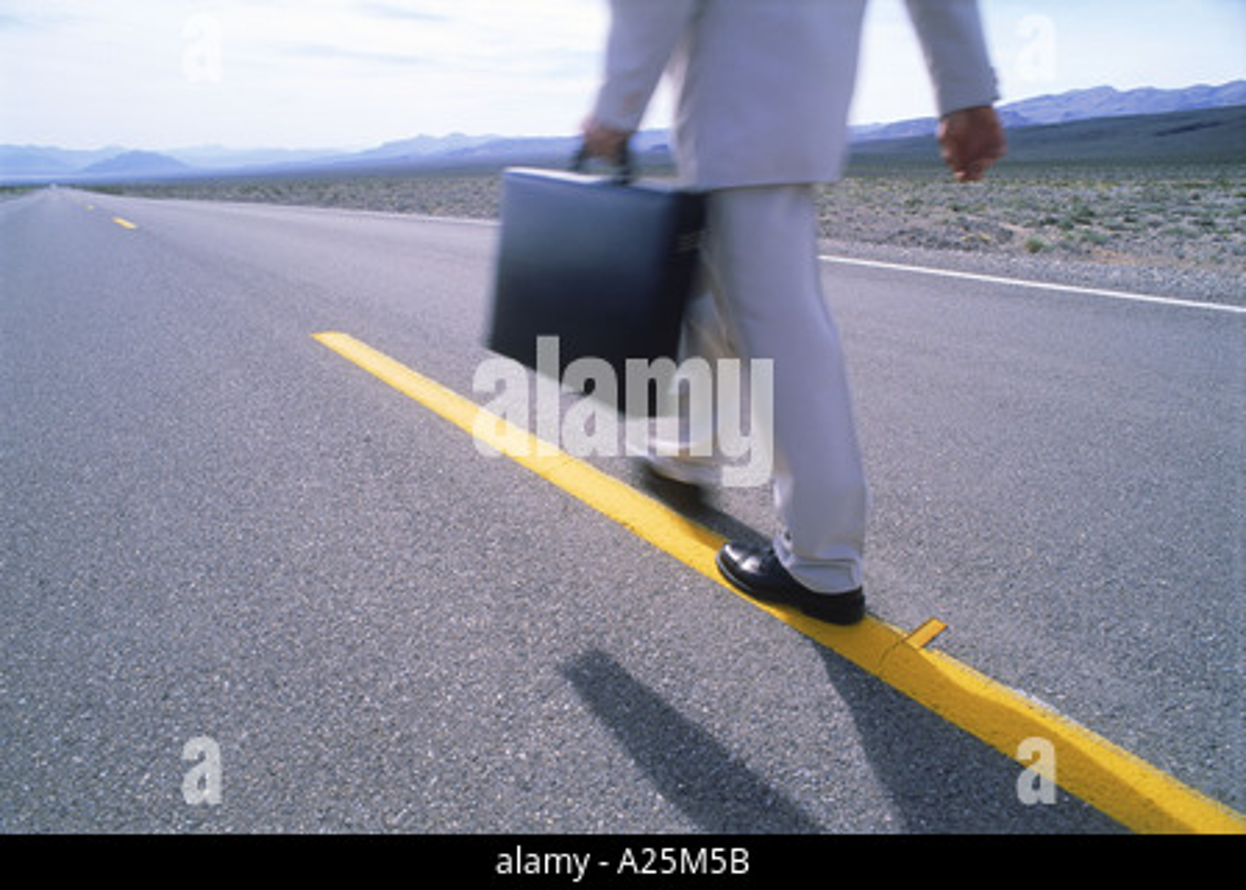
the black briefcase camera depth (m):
1.5
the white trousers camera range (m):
1.5
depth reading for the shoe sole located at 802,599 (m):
1.7
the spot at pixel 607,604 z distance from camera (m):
1.7
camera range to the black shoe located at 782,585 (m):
1.7
